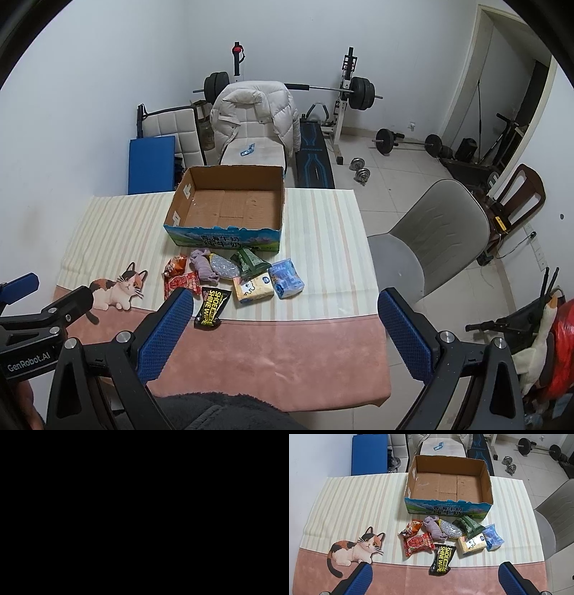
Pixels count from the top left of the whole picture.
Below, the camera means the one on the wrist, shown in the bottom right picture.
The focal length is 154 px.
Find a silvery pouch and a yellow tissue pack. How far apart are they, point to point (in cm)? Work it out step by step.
Silvery pouch: at (452, 529), depth ≈ 57.0 cm
Yellow tissue pack: at (471, 545), depth ≈ 52.5 cm
Offset in the image plane ≈ 8.6 cm
Depth offset = 57.0 - 52.5 = 4.5 cm
Straight-line distance = √(offset in the image plane² + depth offset²) = √(8.6² + 4.5²) = 9.7 cm
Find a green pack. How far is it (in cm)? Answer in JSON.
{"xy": [469, 526], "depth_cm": 54.1}
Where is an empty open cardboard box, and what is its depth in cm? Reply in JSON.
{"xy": [449, 488], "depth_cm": 69.6}
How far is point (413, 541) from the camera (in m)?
0.549
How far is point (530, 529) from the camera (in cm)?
60.2
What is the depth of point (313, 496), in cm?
64.4
